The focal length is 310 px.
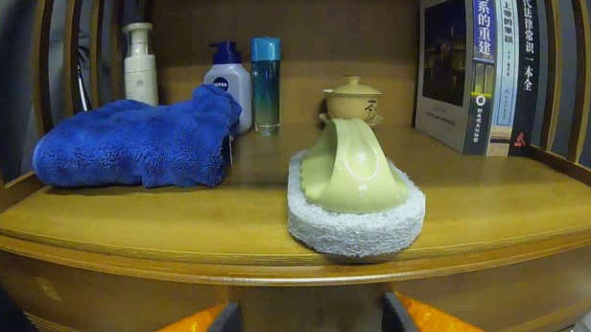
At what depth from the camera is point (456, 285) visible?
0.438 feet

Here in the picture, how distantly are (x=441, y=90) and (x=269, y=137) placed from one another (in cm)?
23.6

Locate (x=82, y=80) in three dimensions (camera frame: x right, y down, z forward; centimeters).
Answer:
(-25.4, -11.8, 28.9)

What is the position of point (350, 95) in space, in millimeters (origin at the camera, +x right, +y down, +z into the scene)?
(72, -106, 392)

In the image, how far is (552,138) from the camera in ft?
0.874

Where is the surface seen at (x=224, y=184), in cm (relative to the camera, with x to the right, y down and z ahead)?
(-5.2, 1.6, 22.6)

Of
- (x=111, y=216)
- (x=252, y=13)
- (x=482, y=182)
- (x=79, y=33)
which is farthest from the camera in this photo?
(x=252, y=13)

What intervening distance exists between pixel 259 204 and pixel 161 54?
405 mm

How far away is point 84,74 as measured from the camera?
0.292 metres

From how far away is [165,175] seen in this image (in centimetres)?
20.9

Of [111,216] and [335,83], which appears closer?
[111,216]

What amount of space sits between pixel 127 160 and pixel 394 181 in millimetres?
178

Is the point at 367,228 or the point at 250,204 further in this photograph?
the point at 250,204

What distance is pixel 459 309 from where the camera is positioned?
14.1 centimetres

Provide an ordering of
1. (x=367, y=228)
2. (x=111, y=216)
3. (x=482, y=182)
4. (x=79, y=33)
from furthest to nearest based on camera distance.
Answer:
(x=79, y=33) → (x=482, y=182) → (x=111, y=216) → (x=367, y=228)

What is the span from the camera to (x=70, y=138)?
19.3 centimetres

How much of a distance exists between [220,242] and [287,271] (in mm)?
39

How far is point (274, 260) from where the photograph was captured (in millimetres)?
137

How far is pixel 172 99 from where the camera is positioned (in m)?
0.474

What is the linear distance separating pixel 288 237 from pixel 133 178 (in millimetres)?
135

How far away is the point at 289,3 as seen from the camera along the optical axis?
42.0 centimetres

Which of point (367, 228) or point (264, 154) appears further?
point (264, 154)

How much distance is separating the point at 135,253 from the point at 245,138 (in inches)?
10.22
